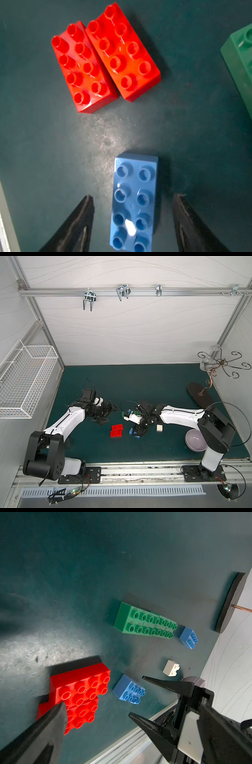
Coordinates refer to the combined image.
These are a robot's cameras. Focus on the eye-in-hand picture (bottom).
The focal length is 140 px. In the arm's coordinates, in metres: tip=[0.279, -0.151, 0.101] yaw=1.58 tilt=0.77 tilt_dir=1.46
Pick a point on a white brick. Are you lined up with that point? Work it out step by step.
White brick: at (171, 667)
Where the gripper would land if it went straight down: (74, 651)
Offset right in the picture ≈ 0.196 m
Offset up in the picture ≈ -0.144 m
Picture right, in the arm's axes = (cos(yaw), sin(yaw)) = (cos(1.58), sin(1.58)) = (-0.009, 1.000)
Picture up, in the arm's axes = (-sin(yaw), cos(yaw)) = (-1.000, -0.009)
Move = offset right × picture right + offset up × picture up = 0.196 × (-0.009, 1.000) + (-0.144) × (-1.000, -0.009) = (0.142, 0.197) m
Goal = tip + move = (0.279, -0.151) + (0.142, 0.197) = (0.421, 0.046) m
Length of the move = √(0.142² + 0.197²) = 0.243 m
Lined up (within 0.02 m)? 0.243 ≥ 0.02, so no
